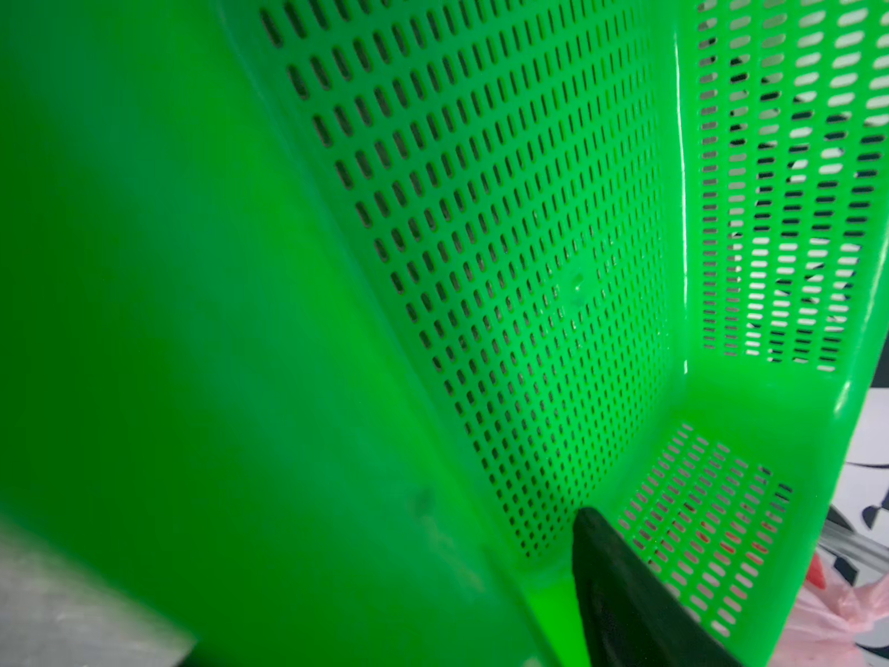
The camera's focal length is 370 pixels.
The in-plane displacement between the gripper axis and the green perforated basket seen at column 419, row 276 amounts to 10 mm left and 42 mm up.
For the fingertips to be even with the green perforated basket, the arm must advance 61 mm.
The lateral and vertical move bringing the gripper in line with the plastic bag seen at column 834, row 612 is 317 mm right and 250 mm down.
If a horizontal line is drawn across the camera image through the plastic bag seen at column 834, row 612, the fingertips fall above it.
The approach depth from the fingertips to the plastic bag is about 109 mm.
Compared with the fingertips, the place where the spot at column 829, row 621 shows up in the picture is lower.
